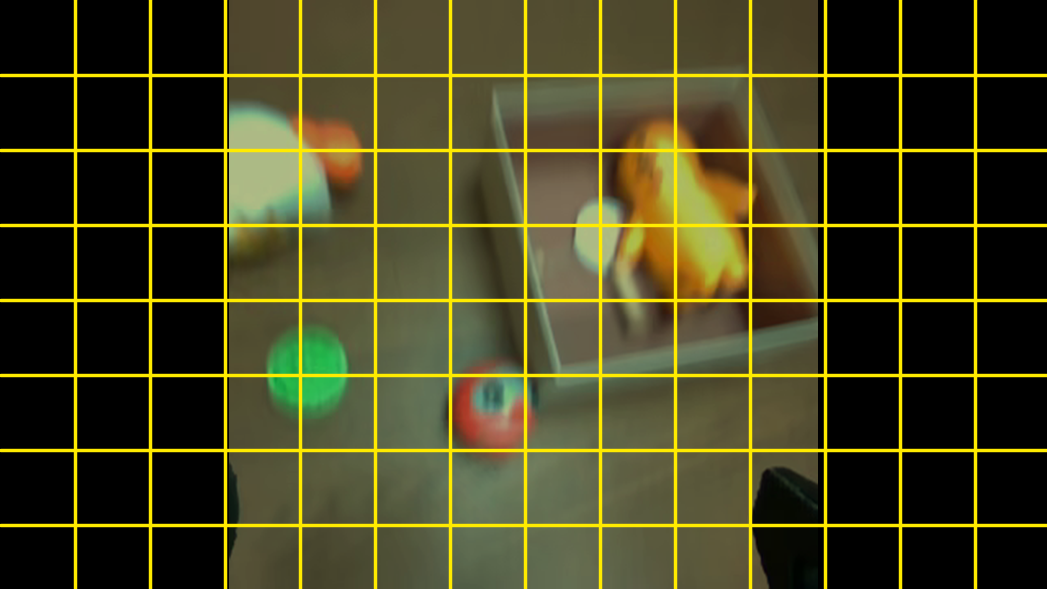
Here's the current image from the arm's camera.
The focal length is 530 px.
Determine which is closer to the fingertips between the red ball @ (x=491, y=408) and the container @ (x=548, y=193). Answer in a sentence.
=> Looking at the red ball @ (x=491, y=408) and the container @ (x=548, y=193), the one closer to the robot's fingers is the red ball.
